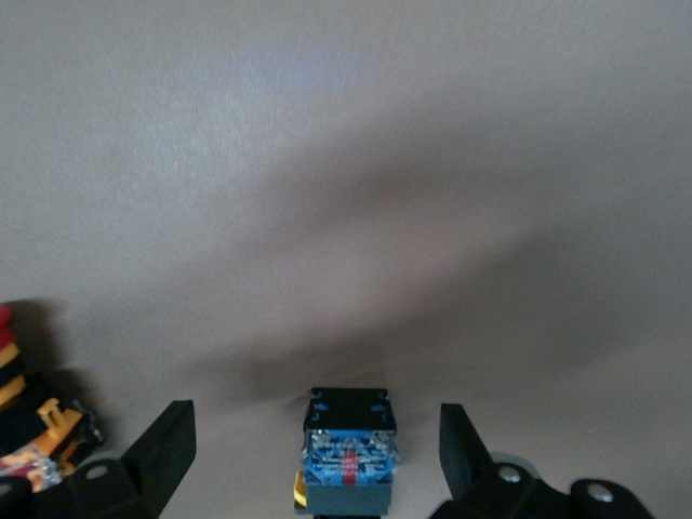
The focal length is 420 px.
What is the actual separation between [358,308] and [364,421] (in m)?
0.042

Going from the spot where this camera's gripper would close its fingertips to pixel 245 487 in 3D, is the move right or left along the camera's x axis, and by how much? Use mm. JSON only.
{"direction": "left", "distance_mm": 34}

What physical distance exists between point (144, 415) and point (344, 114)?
147 millimetres

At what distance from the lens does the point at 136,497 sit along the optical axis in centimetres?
9.6

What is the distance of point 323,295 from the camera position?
0.533ft

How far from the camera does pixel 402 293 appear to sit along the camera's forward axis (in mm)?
162

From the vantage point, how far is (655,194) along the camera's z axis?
154 mm

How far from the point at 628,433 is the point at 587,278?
0.243 feet

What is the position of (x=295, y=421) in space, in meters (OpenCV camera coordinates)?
(-0.022, 0.067, 0.176)

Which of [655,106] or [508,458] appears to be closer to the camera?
[655,106]

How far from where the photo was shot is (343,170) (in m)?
0.151

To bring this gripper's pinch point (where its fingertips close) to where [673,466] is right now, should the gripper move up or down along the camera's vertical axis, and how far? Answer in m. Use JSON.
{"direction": "down", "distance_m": 0.030}

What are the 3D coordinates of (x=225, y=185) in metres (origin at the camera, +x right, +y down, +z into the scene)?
(-0.045, -0.028, 0.153)

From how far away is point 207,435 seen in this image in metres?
0.177

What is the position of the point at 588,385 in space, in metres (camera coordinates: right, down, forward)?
(0.100, 0.052, 0.172)

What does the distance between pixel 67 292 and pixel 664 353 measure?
0.788 feet

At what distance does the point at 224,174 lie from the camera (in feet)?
0.498

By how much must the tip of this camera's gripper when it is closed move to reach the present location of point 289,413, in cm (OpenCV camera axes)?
(-1.4, 0.4, 1.1)

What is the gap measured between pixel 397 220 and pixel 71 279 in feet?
0.418

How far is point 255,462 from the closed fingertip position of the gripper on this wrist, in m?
0.043

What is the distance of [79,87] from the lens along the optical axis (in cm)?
14.4

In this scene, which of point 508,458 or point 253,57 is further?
point 508,458

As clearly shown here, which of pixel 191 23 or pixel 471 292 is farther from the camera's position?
pixel 471 292

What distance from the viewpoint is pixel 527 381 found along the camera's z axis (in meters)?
0.172

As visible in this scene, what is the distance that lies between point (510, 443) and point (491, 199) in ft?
0.346
